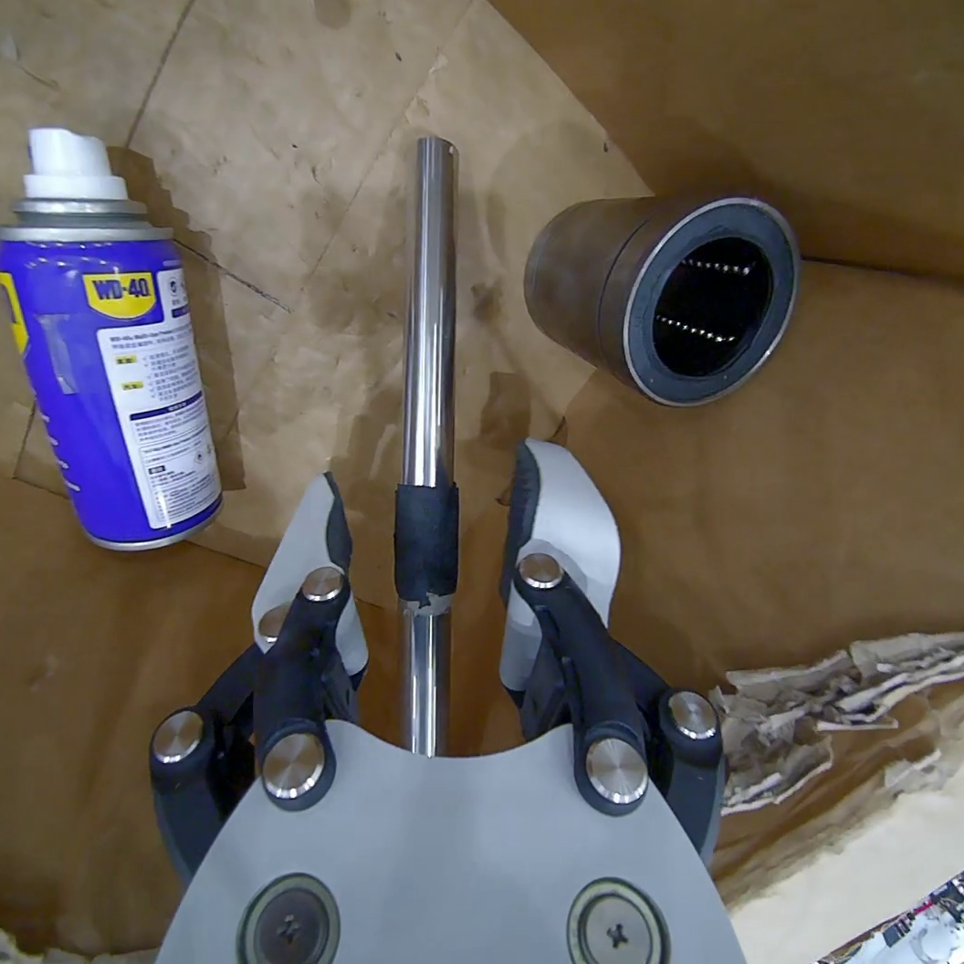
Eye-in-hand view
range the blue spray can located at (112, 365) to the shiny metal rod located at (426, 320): 0.087 metres
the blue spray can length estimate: 0.119 metres
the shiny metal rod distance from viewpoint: 0.103 metres
